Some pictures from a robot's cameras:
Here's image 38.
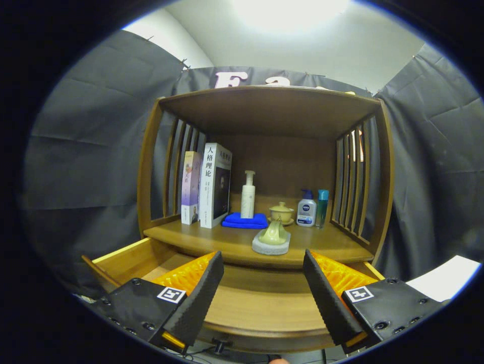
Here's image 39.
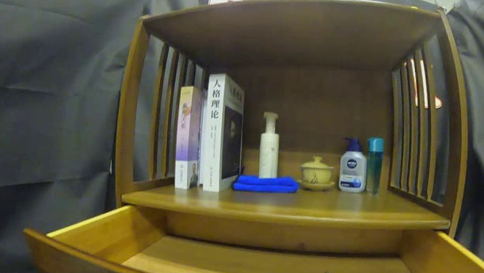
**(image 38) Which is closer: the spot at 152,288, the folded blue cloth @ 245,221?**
The spot at 152,288 is nearer the lens.

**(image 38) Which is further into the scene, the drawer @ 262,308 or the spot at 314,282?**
The drawer @ 262,308 is further.

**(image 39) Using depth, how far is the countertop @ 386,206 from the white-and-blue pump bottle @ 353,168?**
They're about 18.0 centimeters apart.

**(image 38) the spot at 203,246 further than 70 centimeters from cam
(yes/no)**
No.

